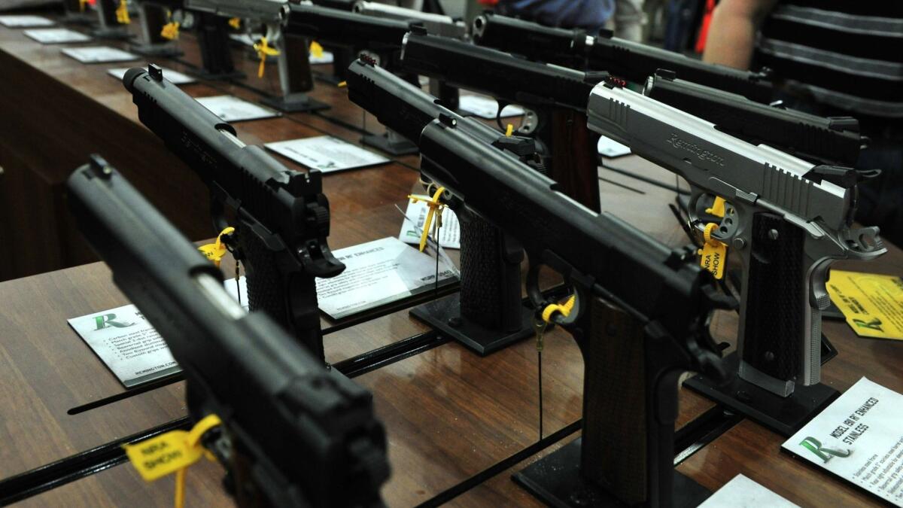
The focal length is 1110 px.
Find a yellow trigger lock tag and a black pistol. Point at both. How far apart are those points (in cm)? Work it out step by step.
Yellow trigger lock tag: pixel (168, 450), depth ≈ 44.9 cm
Black pistol: pixel (235, 362), depth ≈ 42.4 cm
Offset in the image plane ≈ 5.0 cm
Depth offset = 44.9 − 42.4 = 2.5 cm
Straight-line distance = √(offset in the image plane² + depth offset²) = √(5.0² + 2.5²) = 5.6 cm
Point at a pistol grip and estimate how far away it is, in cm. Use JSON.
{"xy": [615, 404], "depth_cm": 52.3}
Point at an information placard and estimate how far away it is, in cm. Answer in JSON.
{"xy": [378, 278], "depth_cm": 75.4}
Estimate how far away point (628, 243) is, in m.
0.50
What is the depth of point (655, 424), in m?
0.51
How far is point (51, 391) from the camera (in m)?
0.61
